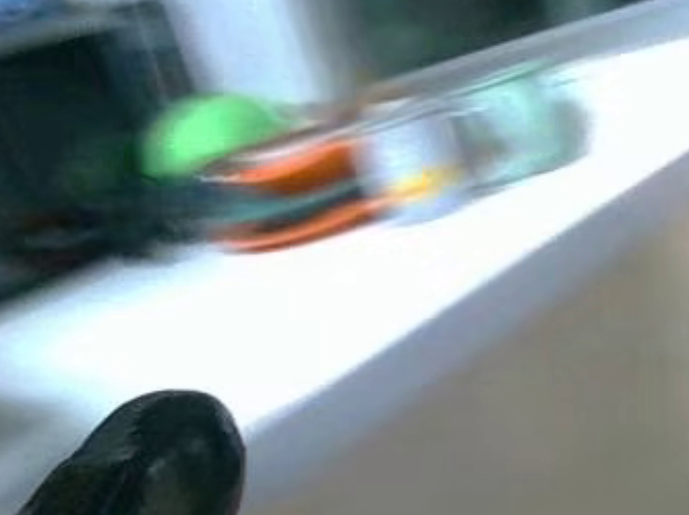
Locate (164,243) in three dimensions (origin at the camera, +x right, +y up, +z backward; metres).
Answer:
(-0.184, 0.013, -0.901)

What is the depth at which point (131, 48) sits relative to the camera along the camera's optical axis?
104.9 cm

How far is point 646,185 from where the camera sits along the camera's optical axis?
1.869 ft

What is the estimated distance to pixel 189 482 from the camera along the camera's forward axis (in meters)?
0.085

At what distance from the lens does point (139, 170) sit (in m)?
0.976

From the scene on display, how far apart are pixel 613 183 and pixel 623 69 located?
267 millimetres

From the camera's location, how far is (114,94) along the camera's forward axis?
1.041m

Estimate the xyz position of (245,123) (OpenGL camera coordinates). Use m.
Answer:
(-0.094, 0.127, -0.843)

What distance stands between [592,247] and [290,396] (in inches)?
9.52

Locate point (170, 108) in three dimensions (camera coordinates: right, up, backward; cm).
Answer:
(-20.6, 17.6, -106.5)

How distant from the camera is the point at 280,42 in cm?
100.6

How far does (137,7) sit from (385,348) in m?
0.781

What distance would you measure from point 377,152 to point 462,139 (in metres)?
0.069

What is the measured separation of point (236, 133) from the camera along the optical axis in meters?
0.835

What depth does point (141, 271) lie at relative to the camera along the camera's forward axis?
2.711 ft

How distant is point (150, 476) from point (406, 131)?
0.565 meters

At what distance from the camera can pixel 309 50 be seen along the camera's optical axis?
1.002 m
